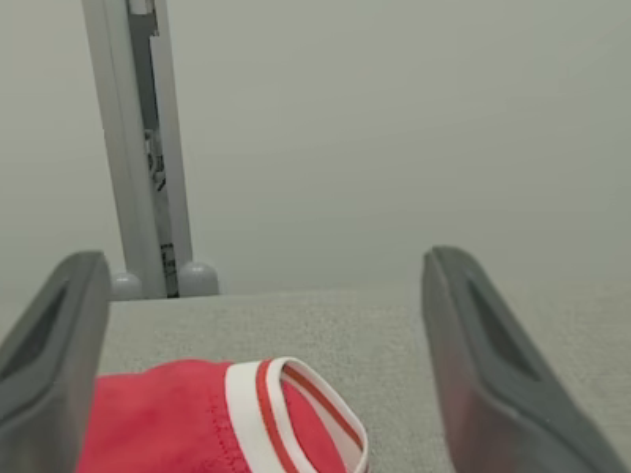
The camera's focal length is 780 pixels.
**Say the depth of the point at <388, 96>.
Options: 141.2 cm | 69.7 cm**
69.7 cm

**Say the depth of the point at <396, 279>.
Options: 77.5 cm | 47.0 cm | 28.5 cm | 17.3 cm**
77.5 cm

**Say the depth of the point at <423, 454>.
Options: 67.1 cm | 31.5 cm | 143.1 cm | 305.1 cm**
31.5 cm

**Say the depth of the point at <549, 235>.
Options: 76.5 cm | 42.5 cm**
76.5 cm

